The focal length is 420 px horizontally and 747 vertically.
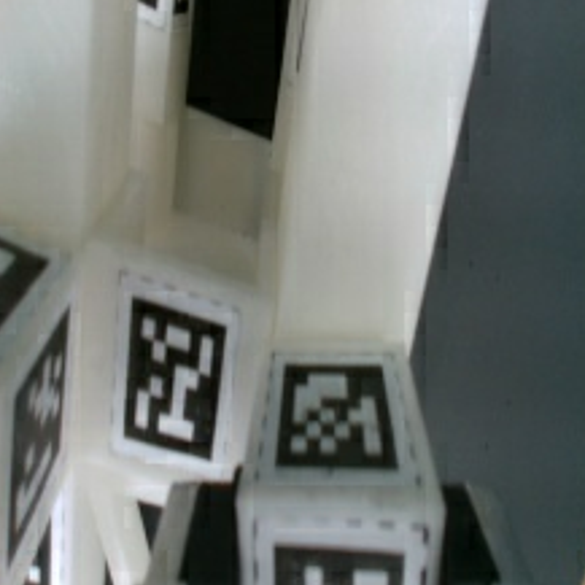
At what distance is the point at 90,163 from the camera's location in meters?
0.090

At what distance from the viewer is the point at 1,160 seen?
85mm

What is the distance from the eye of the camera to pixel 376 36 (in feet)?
0.274

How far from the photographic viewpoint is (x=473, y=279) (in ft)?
0.684

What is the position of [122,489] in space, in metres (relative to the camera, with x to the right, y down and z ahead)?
(-0.041, 0.027, 0.104)

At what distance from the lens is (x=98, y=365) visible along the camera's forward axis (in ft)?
0.316

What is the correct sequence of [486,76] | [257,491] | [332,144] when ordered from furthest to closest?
[486,76] > [332,144] > [257,491]

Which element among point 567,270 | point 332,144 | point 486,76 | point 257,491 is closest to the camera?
point 257,491

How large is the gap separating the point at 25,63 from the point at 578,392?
25.2cm

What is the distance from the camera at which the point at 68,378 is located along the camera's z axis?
0.093 meters

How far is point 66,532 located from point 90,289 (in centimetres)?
3.8

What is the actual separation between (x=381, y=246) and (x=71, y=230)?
6.5cm

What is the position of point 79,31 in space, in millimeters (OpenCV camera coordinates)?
(-40, -28, 81)

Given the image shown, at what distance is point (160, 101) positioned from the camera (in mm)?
156

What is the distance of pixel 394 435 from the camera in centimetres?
7.0

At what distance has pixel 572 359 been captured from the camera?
21.9 cm

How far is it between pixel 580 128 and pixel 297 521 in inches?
7.47

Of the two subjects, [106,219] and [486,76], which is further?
[486,76]

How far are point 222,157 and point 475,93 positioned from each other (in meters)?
0.112

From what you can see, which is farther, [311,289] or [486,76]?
[486,76]

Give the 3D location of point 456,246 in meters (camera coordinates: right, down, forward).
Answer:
(0.079, -0.012, 0.204)

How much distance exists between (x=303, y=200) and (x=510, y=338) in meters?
0.169

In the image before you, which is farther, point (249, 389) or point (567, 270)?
point (567, 270)
